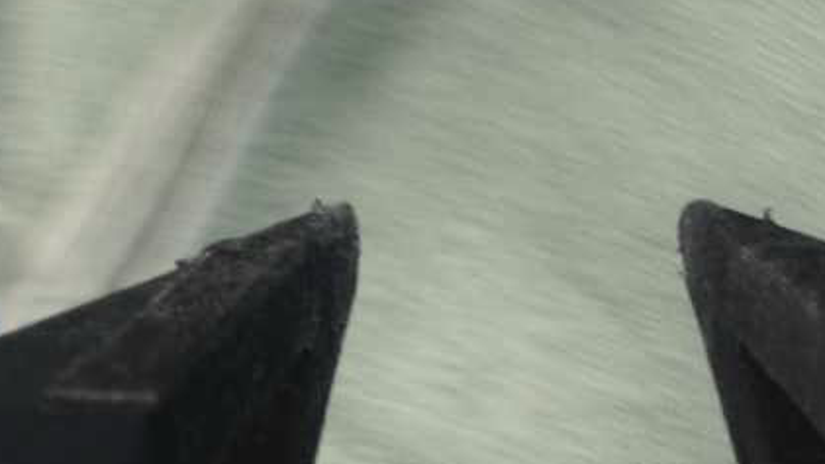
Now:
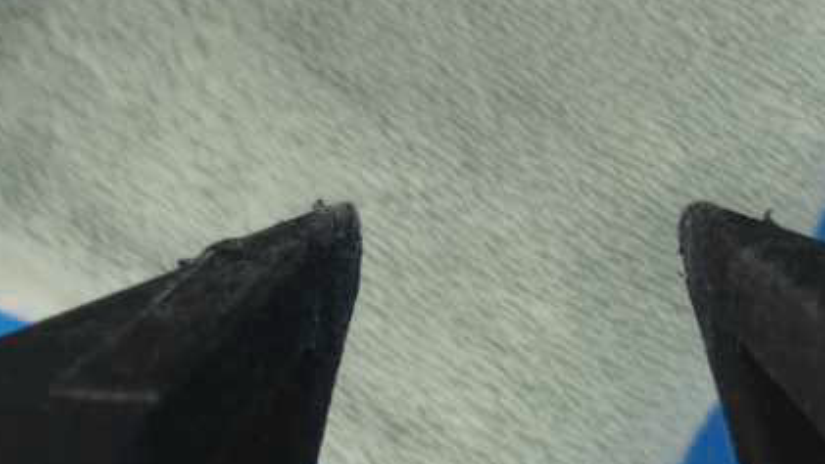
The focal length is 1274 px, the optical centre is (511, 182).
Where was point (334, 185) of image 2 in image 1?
[585, 410]
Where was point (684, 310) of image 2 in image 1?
out of view
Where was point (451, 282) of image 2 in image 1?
out of view
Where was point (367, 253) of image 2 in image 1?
out of view
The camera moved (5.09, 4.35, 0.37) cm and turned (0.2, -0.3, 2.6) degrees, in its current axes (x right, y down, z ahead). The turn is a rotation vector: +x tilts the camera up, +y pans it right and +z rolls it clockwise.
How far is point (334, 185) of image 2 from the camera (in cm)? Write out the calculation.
In image 1: (585, 410)
Lens distortion: small
Corrected for the turn = (585, 410) rotated by (-0.2, 0.3, -2.6) degrees = (602, 411)
Disparity in x = 602 - 334 = 268 px
Pixels from centre = 602 - 511 = 91 px
Depth = (focal length × move right - pixels from centre × move ahead) / disparity = (1274 × 5.09 - 91 × 0.37) / 268 = (6484.66 - 33.67) / 268 = 6450.99 / 268 = 24.1 cm
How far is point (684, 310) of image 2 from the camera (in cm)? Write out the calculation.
In image 1: out of view, so can't triangulate
Estimated depth ≈ 24.5 cm
